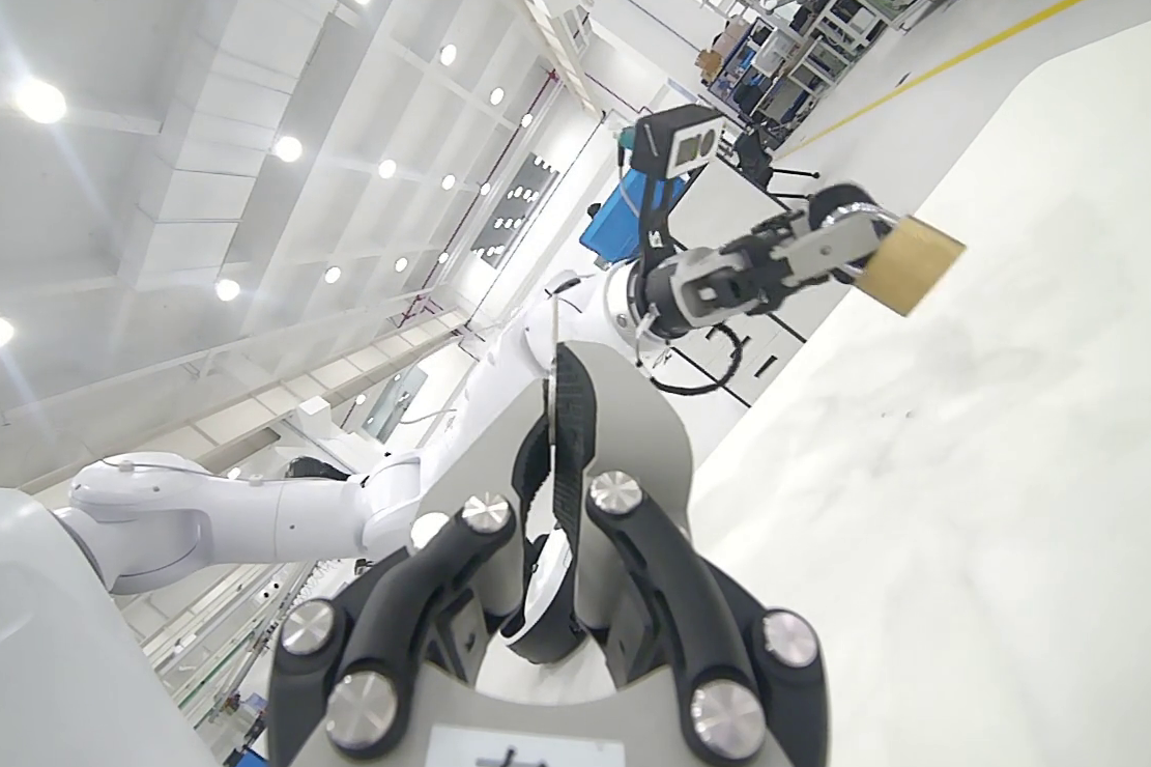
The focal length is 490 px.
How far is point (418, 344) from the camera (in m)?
6.308
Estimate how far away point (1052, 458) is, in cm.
20.8
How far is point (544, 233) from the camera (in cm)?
603.0
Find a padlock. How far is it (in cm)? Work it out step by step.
Position in the image: (914, 266)
Opposite edges: (882, 244), (934, 285)
Apparent size = √((934 − 882)² + (285 − 244)²) = 66 px
Physical size ≈ 3.4 cm
Distance from the camera = focal length × physical size ÷ apparent size = 490 × 3.4 ÷ 66 = 25.2 cm
